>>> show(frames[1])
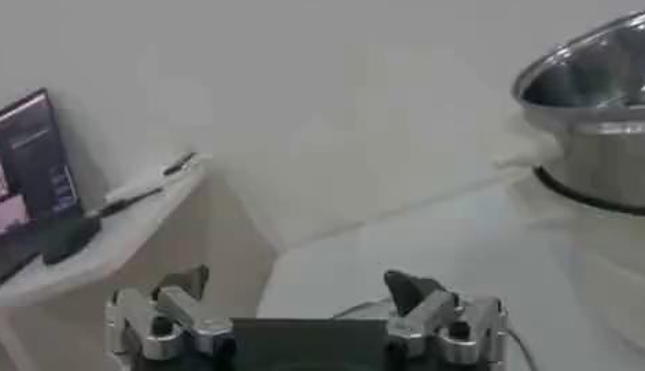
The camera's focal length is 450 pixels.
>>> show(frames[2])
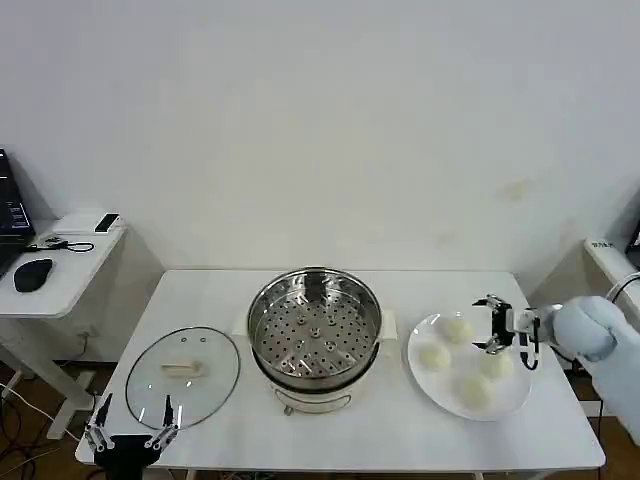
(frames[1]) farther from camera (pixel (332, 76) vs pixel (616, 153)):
pixel (332, 76)
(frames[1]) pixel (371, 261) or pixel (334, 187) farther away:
pixel (334, 187)
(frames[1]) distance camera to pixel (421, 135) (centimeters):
75
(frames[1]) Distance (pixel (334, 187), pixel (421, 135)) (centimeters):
17
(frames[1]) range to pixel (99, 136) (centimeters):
83
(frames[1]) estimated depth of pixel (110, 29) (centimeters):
75
